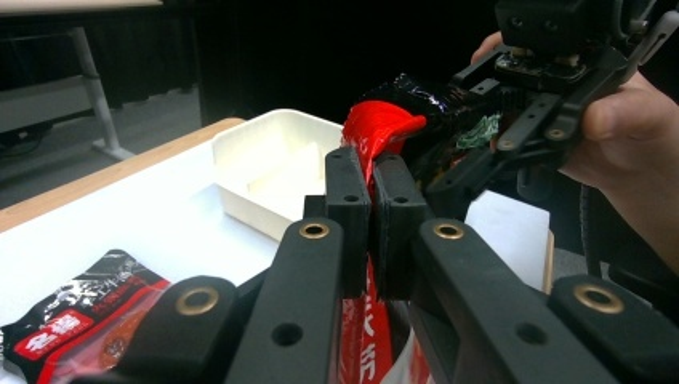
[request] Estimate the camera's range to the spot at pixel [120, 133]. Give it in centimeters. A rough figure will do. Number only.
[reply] 196
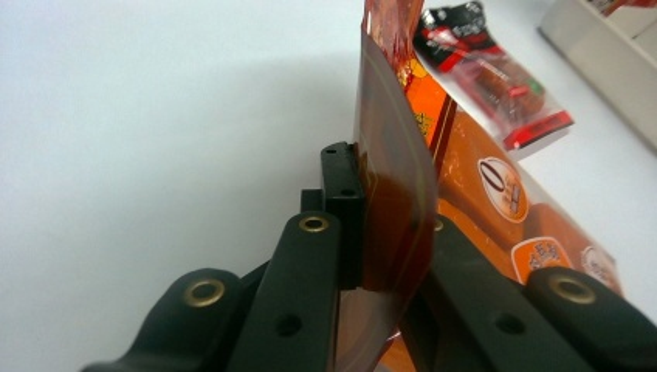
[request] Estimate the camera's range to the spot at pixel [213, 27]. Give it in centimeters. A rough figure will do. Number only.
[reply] 23
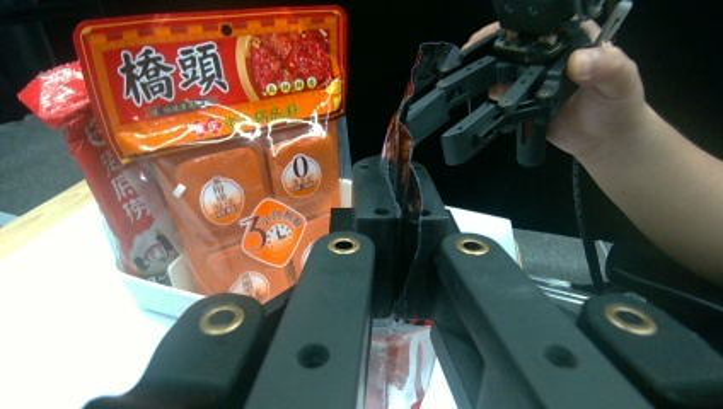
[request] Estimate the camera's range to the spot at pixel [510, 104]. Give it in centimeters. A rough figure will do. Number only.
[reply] 23
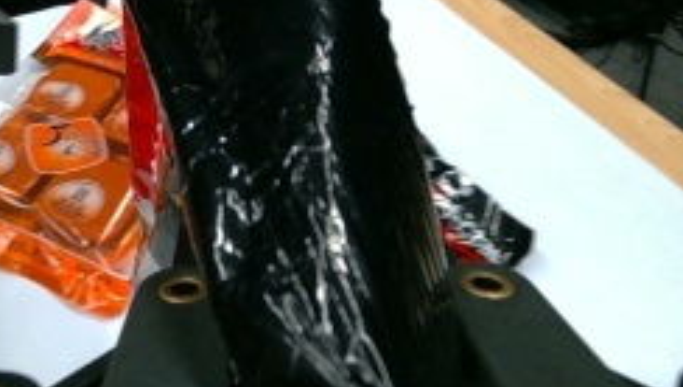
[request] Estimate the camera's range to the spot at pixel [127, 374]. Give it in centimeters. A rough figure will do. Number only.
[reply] 6
